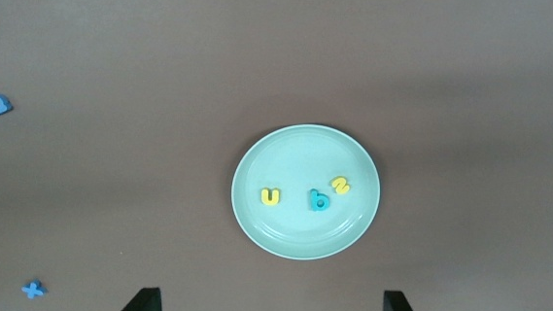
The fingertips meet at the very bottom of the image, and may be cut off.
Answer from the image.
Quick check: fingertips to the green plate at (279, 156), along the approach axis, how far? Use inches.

Roughly 13.5 inches

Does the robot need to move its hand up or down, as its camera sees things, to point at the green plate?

Up

